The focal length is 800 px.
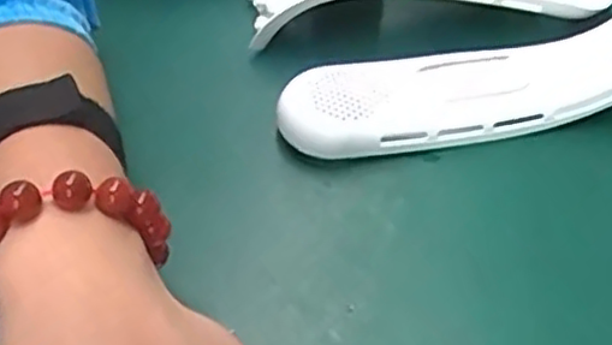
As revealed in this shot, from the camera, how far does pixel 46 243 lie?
0.27 meters

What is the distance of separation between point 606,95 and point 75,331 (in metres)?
0.27

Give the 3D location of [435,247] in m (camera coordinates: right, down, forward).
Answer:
(0.060, 0.034, 0.371)

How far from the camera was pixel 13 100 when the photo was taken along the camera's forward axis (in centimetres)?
30.8

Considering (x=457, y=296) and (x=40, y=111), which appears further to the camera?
(x=457, y=296)

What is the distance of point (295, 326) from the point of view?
0.35 m

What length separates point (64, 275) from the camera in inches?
10.44

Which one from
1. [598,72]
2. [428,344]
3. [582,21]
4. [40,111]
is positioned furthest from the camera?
[582,21]

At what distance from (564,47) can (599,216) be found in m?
0.09

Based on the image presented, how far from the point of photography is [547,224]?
1.243 ft

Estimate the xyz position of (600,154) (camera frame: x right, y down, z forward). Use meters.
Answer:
(0.148, -0.009, 0.399)

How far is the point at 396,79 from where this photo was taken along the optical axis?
401 mm

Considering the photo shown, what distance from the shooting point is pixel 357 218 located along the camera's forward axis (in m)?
0.38

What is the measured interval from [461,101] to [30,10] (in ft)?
0.67

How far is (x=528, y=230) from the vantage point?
0.38m

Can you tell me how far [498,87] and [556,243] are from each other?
0.08 meters

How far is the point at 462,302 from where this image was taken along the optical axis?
357 millimetres

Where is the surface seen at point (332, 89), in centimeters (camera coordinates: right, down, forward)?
(1.3, -4.1, 39.3)

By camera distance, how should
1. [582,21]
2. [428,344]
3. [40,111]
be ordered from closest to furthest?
[40,111]
[428,344]
[582,21]

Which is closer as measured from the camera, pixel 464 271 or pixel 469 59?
pixel 464 271

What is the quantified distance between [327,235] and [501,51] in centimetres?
13.3

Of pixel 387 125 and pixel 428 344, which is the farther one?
pixel 387 125
